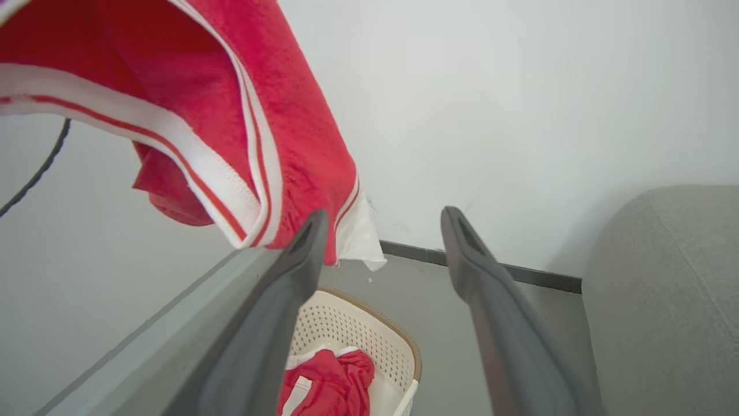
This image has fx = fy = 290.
Could you tell me how far apart the point at (650,22) and the point at (690,143) really are in millimeters?

197 mm

What's the spatial distance between the point at (221,287) and the point at (561,58) in millimeters?

911 mm

From the point at (399,81), how far is the point at (498,226) in millimeters?

385 mm

The point at (575,31) — depth in millimeters?

413 mm

Please report the distance between the lens and the point at (399,81). Answer in millimeters.

566 mm

The point at (561,58) — depth in millimeters?

437 mm

